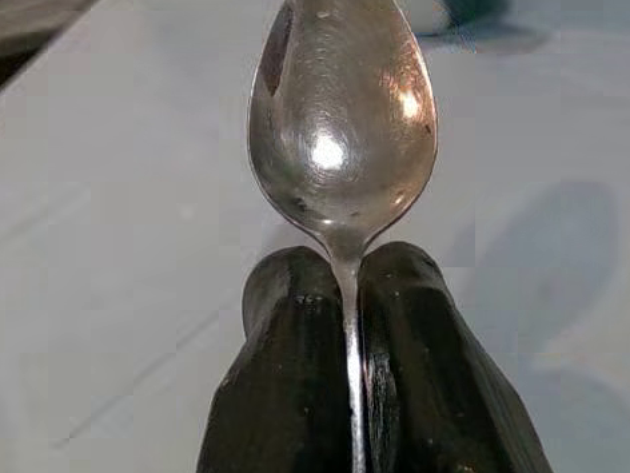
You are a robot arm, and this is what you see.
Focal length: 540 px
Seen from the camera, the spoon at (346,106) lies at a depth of 11.0 cm.
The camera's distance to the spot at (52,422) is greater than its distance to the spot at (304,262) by 4.7 cm.
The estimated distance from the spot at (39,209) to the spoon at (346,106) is 16.1 cm.
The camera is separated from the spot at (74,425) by 13.7 cm.
